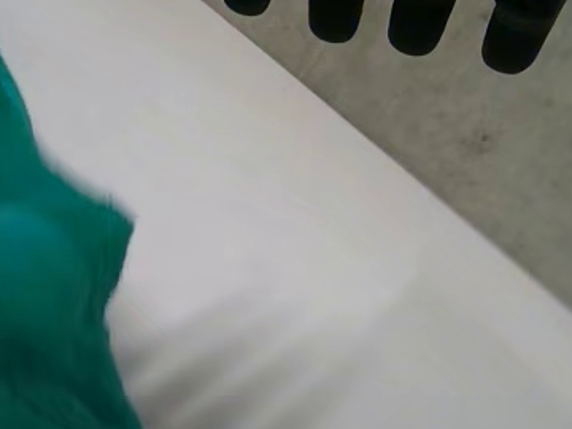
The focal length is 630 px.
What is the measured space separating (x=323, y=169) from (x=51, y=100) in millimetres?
257

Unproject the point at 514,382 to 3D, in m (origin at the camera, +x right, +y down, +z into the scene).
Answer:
(0.171, 0.127, 0.481)

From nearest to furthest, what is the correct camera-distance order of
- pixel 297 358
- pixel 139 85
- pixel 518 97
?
1. pixel 297 358
2. pixel 139 85
3. pixel 518 97

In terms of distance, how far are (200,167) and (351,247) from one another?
13.5 centimetres

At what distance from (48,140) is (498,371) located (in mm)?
364

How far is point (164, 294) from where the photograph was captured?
1.143 ft

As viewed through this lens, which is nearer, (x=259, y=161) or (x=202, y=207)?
(x=202, y=207)

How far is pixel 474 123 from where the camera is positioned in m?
0.68

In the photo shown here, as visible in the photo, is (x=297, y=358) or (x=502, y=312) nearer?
(x=297, y=358)

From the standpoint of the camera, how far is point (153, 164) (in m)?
0.44

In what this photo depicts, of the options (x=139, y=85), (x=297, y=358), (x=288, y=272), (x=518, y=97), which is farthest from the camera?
(x=518, y=97)

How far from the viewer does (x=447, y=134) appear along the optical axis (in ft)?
2.28

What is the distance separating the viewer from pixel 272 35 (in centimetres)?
77.3

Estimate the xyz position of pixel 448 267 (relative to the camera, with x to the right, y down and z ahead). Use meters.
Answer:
(0.144, 0.048, 0.577)

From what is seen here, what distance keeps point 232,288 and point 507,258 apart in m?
0.39

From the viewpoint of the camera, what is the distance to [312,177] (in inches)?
22.34

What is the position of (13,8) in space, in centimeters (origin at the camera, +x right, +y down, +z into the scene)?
(-22.7, -17.2, 51.2)

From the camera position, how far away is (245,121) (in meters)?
0.58

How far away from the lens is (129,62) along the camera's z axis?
54.8 centimetres

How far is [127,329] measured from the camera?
0.31m

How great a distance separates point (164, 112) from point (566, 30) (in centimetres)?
38.3

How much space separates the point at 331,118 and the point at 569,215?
262 millimetres

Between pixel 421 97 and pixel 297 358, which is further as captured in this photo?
pixel 421 97
